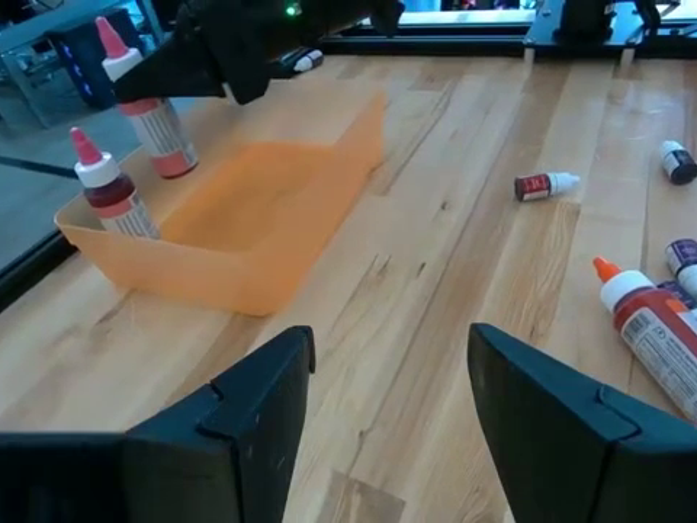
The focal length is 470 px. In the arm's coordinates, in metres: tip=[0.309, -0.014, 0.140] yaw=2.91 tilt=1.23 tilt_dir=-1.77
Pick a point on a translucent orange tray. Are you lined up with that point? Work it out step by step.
Translucent orange tray: pixel (262, 204)
Where the gripper would land, going straight down: below the picture
Error right in the picture ≈ -0.107 m
Error up in the picture ≈ 0.300 m
Picture right, in the arm's axes = (cos(yaw), sin(yaw)) = (cos(2.91), sin(2.91)) = (-0.973, 0.230)
Picture up, in the arm's axes = (-sin(yaw), cos(yaw)) = (-0.230, -0.973)
Move = error right × picture right + error up × picture up = -0.107 × (-0.973, 0.230) + 0.300 × (-0.230, -0.973) = (0.035, -0.317) m
Target = tip + move = (0.309, -0.014) + (0.035, -0.317) = (0.344, -0.331) m
Distance to move = √(0.035² + (-0.317)²) = 0.319 m
Lined up (within 0.02 m)? 0.319 ≥ 0.02, so no
